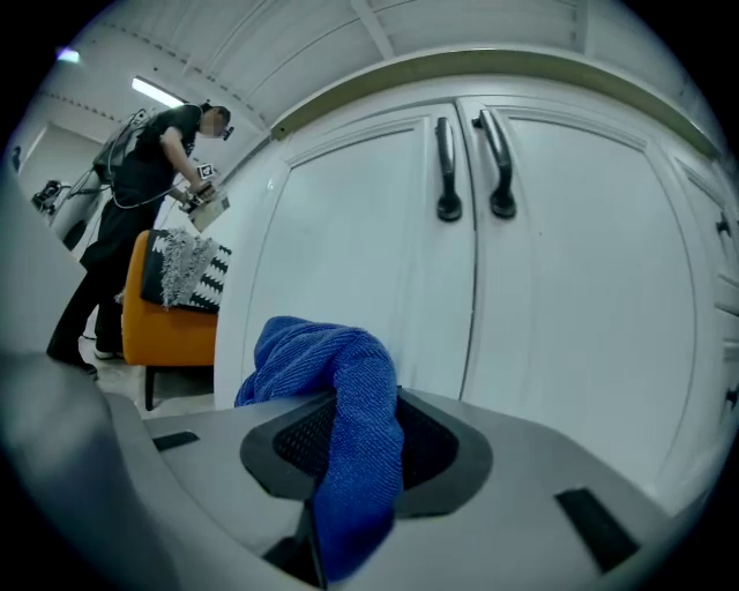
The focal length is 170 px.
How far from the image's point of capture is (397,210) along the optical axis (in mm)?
125

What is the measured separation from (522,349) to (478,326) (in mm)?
29

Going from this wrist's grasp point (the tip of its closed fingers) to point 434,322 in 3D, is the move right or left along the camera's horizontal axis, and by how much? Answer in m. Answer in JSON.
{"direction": "right", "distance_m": 0.046}

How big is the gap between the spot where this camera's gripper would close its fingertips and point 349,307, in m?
0.052

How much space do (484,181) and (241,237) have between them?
31.9 centimetres

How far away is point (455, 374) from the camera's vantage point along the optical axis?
3.54 inches

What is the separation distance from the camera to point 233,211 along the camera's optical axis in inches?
67.47

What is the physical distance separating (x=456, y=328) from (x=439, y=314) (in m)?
0.013

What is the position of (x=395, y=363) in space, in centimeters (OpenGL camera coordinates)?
(1.6, -4.1, -10.6)

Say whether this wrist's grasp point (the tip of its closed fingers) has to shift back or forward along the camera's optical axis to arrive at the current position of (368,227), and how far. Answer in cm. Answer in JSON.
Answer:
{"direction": "forward", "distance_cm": 2.7}

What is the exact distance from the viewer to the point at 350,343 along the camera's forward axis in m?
0.093

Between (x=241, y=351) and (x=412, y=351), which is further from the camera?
(x=241, y=351)

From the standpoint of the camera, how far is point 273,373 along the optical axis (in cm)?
9.2

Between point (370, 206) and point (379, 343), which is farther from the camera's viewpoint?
point (370, 206)

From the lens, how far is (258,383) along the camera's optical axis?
94mm

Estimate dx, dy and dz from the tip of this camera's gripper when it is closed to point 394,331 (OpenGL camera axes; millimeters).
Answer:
(22, 32, -4)

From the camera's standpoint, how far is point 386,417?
77mm

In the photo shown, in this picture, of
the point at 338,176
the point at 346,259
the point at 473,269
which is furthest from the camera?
the point at 338,176

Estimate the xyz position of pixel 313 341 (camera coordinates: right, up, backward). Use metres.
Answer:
(-0.033, -0.024, -0.096)

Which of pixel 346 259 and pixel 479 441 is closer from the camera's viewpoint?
pixel 479 441

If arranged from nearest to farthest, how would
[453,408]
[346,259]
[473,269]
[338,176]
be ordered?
[453,408] → [473,269] → [346,259] → [338,176]

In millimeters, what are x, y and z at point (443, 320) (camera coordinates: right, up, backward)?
(44, -12, -98)

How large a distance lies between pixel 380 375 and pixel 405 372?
0.023 m

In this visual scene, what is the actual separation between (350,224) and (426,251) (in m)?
0.071

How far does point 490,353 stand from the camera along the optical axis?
0.084 m

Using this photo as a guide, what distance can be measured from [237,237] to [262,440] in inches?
12.46

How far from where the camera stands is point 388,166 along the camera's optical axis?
0.138m
